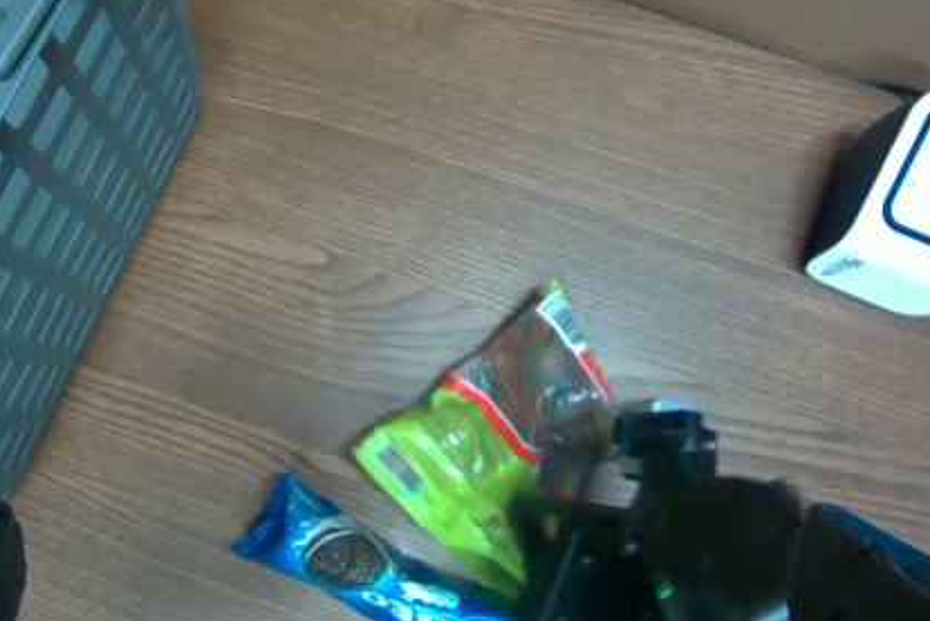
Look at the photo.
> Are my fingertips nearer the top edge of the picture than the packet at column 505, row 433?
no
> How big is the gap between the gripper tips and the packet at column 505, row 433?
0.349 meters
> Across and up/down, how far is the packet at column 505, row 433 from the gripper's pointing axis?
right by 0.065 meters / down by 0.197 meters
